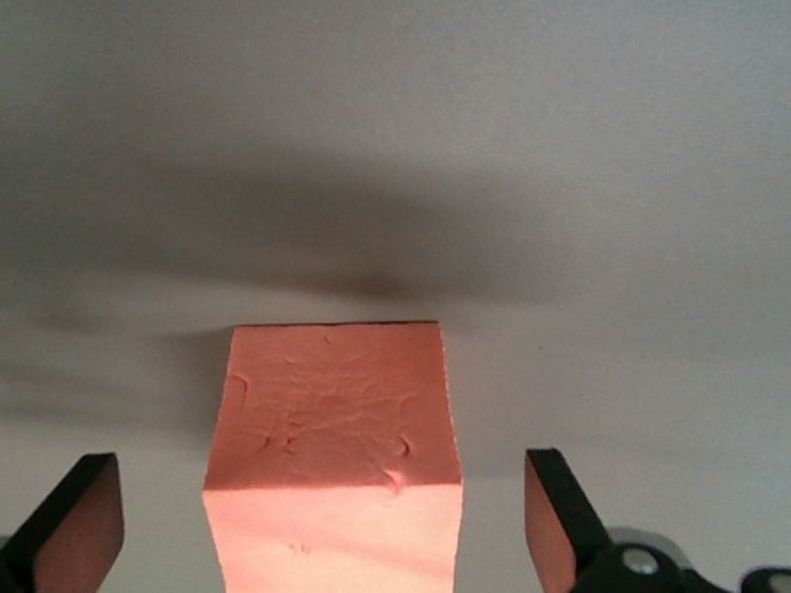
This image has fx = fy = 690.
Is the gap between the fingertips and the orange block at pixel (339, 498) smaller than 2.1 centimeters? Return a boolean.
True
